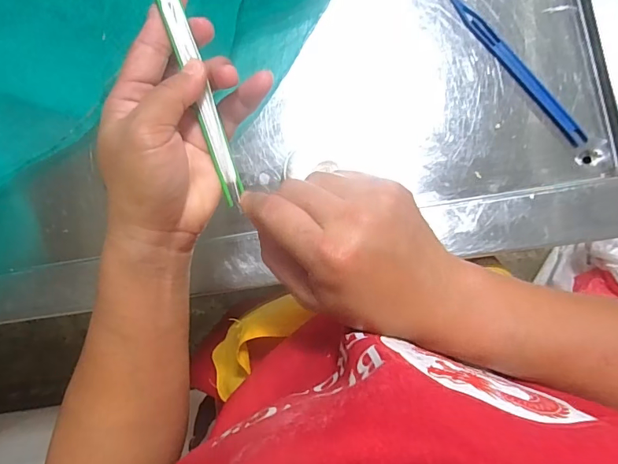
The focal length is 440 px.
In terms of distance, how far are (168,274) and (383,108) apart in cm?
29.4

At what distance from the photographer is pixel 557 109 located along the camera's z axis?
17.56 inches

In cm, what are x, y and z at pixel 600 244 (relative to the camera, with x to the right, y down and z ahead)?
(61.2, 2.6, 104.8)

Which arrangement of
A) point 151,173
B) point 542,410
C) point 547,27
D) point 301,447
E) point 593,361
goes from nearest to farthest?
point 301,447 → point 542,410 → point 151,173 → point 593,361 → point 547,27

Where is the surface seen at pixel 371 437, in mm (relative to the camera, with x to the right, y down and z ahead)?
(20, 70, 155)

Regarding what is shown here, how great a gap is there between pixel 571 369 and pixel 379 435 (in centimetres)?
14.3

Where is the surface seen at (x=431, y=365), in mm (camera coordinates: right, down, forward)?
(52, 59, 204)

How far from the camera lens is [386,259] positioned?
222 millimetres

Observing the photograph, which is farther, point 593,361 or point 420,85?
point 420,85

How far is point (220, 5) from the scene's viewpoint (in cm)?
40.7

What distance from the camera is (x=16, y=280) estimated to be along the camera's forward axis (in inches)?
16.27

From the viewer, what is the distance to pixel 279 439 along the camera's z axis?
169 mm

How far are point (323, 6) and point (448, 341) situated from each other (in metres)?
0.36

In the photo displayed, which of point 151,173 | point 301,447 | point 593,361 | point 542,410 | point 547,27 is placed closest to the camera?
point 301,447

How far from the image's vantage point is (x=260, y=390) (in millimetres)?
292

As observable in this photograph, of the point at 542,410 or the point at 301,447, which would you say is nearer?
the point at 301,447

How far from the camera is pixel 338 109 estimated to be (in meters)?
0.45

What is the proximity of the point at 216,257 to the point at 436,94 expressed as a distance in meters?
0.27

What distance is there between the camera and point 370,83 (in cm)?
45.6

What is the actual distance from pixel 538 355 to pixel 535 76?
308 millimetres

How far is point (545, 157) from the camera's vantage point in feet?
1.46

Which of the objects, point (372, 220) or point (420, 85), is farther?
point (420, 85)

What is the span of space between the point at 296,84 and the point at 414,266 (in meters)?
0.28
